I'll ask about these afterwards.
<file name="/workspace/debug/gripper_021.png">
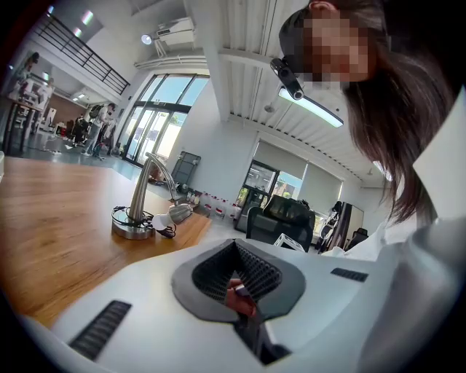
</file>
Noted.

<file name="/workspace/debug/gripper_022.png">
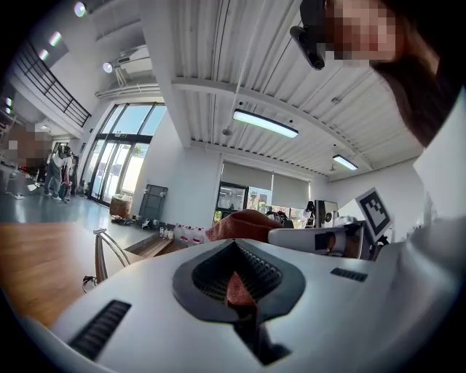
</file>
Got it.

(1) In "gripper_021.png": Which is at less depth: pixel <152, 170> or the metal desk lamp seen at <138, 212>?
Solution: the metal desk lamp seen at <138, 212>
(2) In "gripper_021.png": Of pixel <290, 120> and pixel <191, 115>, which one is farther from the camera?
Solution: pixel <191, 115>
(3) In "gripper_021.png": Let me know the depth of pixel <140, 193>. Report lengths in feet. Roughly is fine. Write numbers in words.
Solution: one foot
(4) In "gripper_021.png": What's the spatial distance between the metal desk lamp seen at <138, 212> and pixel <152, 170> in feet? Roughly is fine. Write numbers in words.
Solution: eleven feet
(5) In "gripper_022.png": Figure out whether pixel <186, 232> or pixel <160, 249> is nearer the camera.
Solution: pixel <160, 249>
